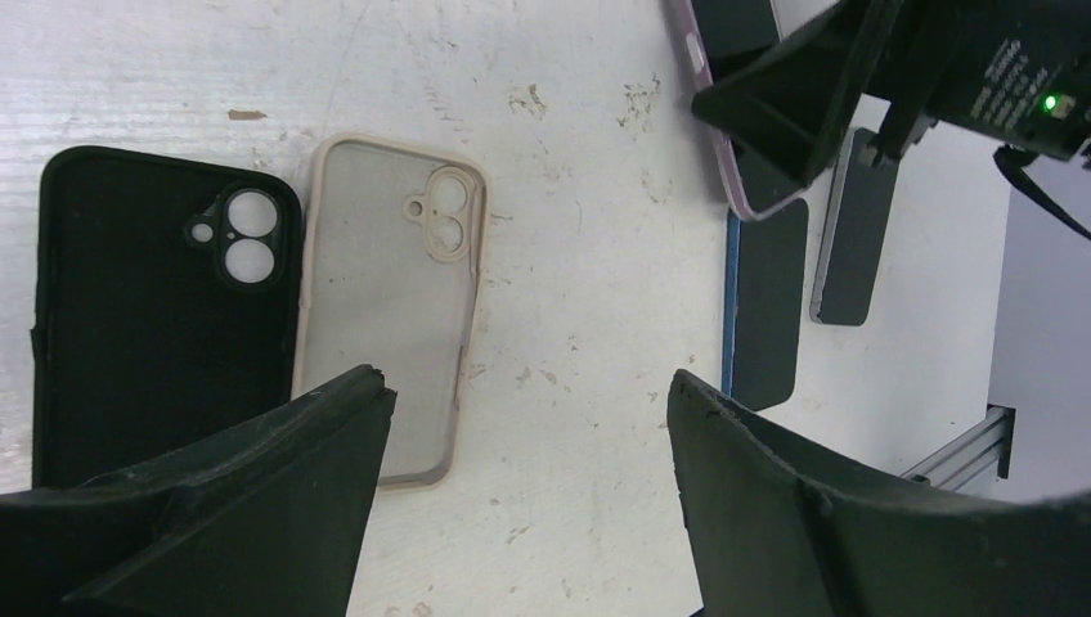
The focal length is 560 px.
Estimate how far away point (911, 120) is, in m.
0.235
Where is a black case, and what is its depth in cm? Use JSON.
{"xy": [165, 339], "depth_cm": 19.9}
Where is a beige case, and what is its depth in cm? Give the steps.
Location: (399, 196)
Edges: (301, 301), (472, 322)
Span in pixels = √((472 − 301)² + (322 − 301)²) = 172 px
Physical span ≈ 7.7 cm
Depth = focal length × physical span ÷ span in pixels = 560 × 7.7 ÷ 172 = 25.1 cm
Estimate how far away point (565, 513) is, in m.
0.318
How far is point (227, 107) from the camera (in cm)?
20.0
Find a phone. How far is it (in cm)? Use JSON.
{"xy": [861, 193], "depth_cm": 41.3}
